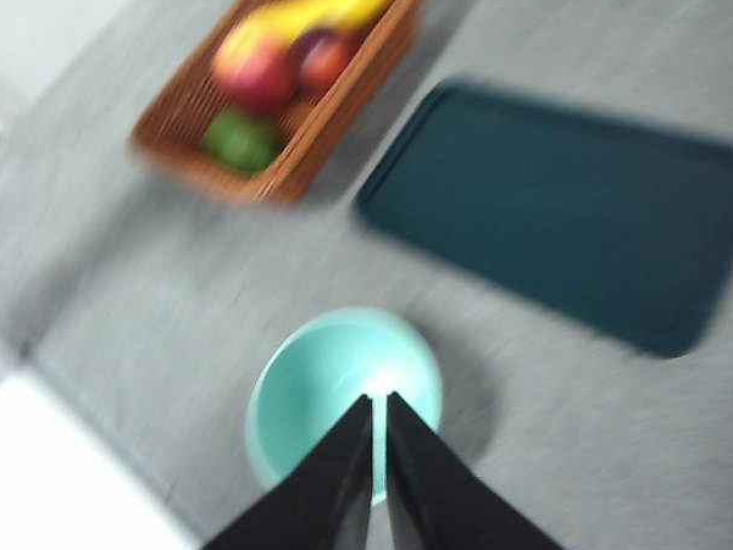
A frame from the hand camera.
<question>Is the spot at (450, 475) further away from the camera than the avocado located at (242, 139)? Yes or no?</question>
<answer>No.</answer>
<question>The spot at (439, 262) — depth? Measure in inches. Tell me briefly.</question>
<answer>Measured from the camera, the spot at (439, 262) is 16.1 in away.</answer>
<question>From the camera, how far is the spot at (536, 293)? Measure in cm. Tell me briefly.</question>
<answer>Relative to the camera, the spot at (536, 293) sits at a depth of 37.0 cm.</answer>
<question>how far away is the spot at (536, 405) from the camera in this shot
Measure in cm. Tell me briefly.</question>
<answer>The spot at (536, 405) sits 34.1 cm from the camera.</answer>
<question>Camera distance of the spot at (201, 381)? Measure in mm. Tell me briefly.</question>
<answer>The range from the camera to the spot at (201, 381) is 438 mm.</answer>
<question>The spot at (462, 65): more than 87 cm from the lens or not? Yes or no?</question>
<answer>No.</answer>
